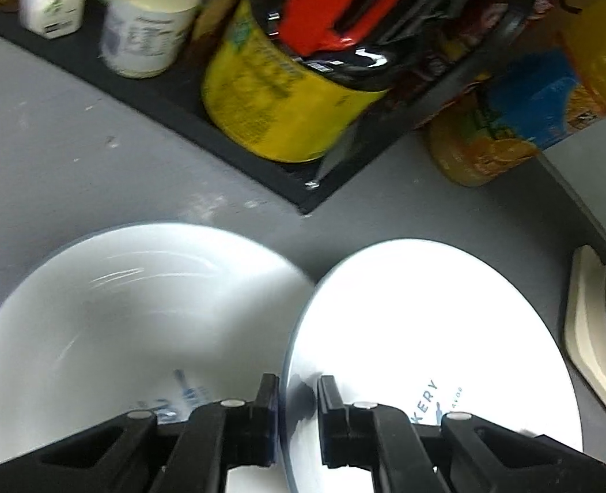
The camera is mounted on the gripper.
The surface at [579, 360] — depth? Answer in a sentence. I'd say 38.5 centimeters.
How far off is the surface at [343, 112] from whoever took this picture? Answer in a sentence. I'd say 22.2 centimeters.
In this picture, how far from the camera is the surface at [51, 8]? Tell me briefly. 20.8 centimeters from the camera.
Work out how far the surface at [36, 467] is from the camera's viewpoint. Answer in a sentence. The camera is 6.0 centimeters from the surface at [36, 467].
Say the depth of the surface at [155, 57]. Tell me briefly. Estimated at 24.1 centimeters.
